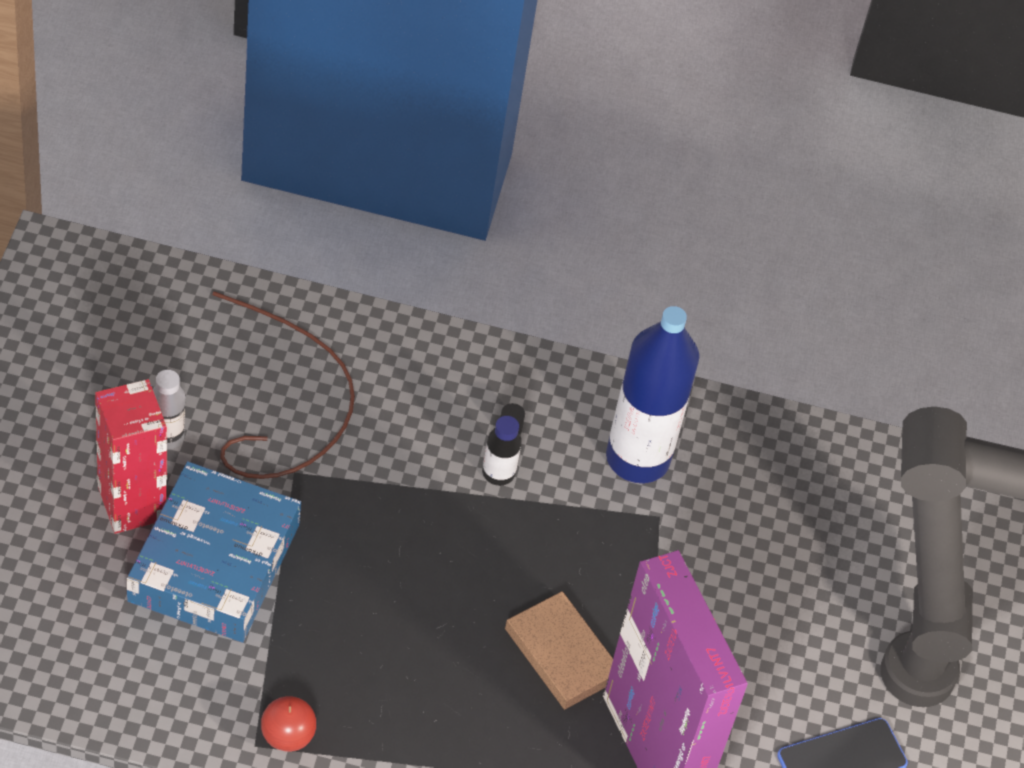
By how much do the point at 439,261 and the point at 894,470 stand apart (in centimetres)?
141.7

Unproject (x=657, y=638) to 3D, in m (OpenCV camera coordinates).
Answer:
(0.170, 0.297, 3.180)

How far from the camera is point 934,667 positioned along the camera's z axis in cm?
342.0

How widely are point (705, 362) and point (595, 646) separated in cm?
145.4

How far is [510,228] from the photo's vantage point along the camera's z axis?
495.6 centimetres

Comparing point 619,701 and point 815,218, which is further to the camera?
point 815,218

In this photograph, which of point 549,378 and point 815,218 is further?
point 815,218

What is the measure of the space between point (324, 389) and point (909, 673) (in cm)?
86.1

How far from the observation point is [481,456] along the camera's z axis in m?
3.62

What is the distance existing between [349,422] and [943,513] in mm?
865

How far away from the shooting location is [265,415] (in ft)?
11.88

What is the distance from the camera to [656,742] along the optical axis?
129.10 inches

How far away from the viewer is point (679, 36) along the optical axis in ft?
17.33

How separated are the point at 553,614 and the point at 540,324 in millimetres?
1431

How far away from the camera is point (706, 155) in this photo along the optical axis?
16.768ft

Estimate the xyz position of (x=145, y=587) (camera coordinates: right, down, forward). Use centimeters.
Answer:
(-45.6, 25.3, 338.7)

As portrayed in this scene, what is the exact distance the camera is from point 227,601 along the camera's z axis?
11.086 feet

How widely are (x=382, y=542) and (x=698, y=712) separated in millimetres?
583

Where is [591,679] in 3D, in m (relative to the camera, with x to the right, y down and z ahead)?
(0.100, 0.370, 3.410)

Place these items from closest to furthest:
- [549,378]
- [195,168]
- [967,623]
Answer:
[967,623] < [549,378] < [195,168]

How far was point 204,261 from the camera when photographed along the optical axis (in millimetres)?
3760

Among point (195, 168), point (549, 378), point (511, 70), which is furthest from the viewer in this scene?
point (195, 168)

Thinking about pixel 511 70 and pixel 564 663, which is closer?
pixel 564 663
